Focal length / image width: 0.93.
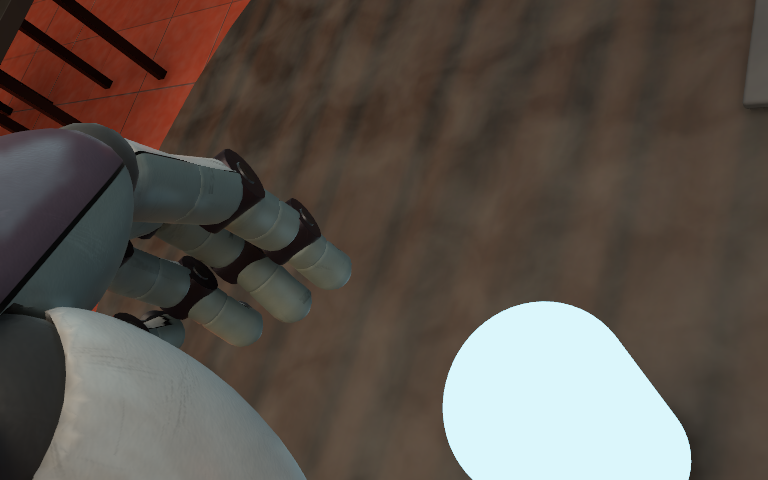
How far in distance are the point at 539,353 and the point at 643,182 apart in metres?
0.13

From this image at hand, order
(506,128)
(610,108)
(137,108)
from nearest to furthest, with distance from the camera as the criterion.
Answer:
(610,108), (506,128), (137,108)

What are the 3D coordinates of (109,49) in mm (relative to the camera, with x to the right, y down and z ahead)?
(-989, -686, 2591)

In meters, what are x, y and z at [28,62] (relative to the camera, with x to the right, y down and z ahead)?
(-1.464, -0.731, 2.963)

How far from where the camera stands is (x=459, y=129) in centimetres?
43.7

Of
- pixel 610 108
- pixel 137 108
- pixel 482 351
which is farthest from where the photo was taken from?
pixel 137 108

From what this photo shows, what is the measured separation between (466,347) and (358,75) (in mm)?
304

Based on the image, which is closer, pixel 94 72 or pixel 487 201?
pixel 487 201

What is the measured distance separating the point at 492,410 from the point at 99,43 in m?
2.74

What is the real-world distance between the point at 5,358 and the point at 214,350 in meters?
0.41

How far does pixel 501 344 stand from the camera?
26.4cm

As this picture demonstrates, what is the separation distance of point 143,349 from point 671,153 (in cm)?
32.3

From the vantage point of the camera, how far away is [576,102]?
398 mm

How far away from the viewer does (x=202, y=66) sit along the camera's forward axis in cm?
218.2

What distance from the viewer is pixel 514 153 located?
1.335 ft

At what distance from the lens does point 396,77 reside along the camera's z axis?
48.9 centimetres

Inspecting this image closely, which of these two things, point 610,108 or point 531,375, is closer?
point 531,375

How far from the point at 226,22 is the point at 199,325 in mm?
1904

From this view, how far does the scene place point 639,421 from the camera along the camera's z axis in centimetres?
21.9

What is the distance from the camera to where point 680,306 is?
12.61 inches

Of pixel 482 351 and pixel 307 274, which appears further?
pixel 482 351

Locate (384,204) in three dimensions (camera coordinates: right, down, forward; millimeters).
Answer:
(0, -22, 445)

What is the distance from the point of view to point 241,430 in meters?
0.09
